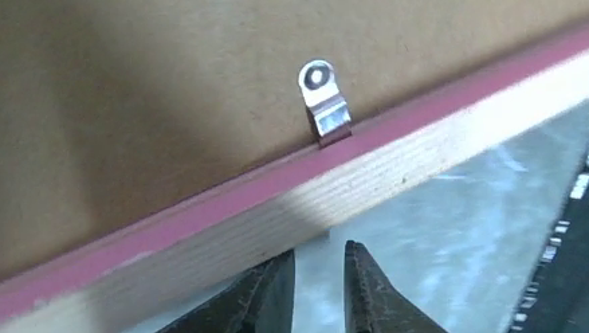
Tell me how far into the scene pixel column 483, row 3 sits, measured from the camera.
It's 0.133 meters away.
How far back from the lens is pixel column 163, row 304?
Maybe 0.129 meters.
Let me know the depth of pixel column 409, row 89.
Pixel column 409, row 89 sits about 0.137 meters away.
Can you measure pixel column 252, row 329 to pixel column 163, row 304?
Estimated: 0.043 meters.
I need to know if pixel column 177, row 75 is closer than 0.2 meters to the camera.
Yes
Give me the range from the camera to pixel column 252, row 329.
Depth: 0.092 meters.
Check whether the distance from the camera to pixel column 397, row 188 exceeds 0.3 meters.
No
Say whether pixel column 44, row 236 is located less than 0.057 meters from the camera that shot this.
No
